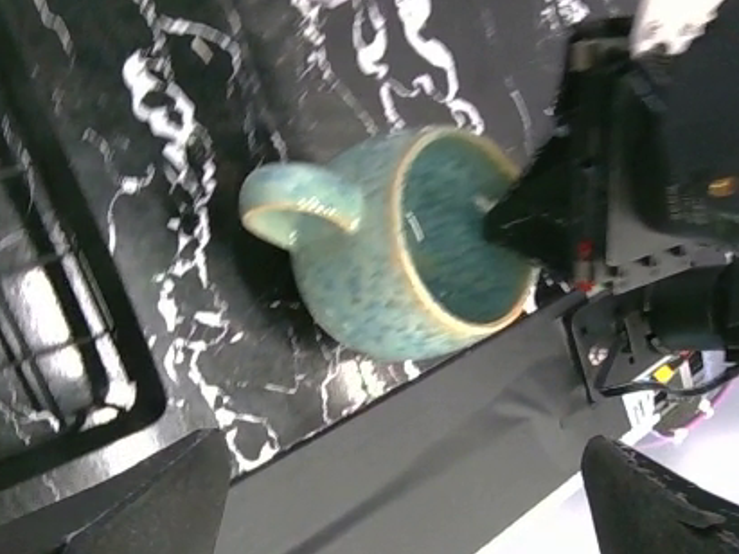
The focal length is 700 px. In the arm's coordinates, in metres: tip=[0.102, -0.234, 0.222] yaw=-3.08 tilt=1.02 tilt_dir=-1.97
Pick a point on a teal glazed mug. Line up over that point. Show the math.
Teal glazed mug: pixel (401, 279)
Where the gripper would land: (134, 405)
Error right in the picture ≈ 0.074 m
Error up in the picture ≈ 0.054 m
Picture right, in the arm's axes = (cos(yaw), sin(yaw)) = (cos(-3.08), sin(-3.08)) = (-0.998, -0.062)
Picture up, in the arm's axes = (-sin(yaw), cos(yaw)) = (0.062, -0.998)
Move = error right · picture right + error up · picture up = 0.074 · (-0.998, -0.062) + 0.054 · (0.062, -0.998) = (-0.071, -0.058) m
Goal = tip + move = (0.102, -0.234) + (-0.071, -0.058) = (0.031, -0.292) m
Length of the move = √((-0.071)² + (-0.058)²) = 0.092 m
Lined up already (within 0.02 m)? 0.092 ≥ 0.02, so no
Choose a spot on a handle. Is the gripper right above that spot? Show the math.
Handle: pixel (293, 202)
Where the gripper would land: (134, 405)
Error right in the picture ≈ 0.037 m
Error up in the picture ≈ 0.084 m
Picture right, in the arm's axes = (cos(yaw), sin(yaw)) = (cos(-3.08), sin(-3.08)) = (-0.998, -0.062)
Picture up, in the arm's axes = (-sin(yaw), cos(yaw)) = (0.062, -0.998)
Move = error right · picture right + error up · picture up = 0.037 · (-0.998, -0.062) + 0.084 · (0.062, -0.998) = (-0.032, -0.086) m
Goal = tip + move = (0.102, -0.234) + (-0.032, -0.086) = (0.070, -0.320) m
Length of the move = √((-0.032)² + (-0.086)²) = 0.092 m
Lined up (within 0.02 m)? 0.092 ≥ 0.02, so no
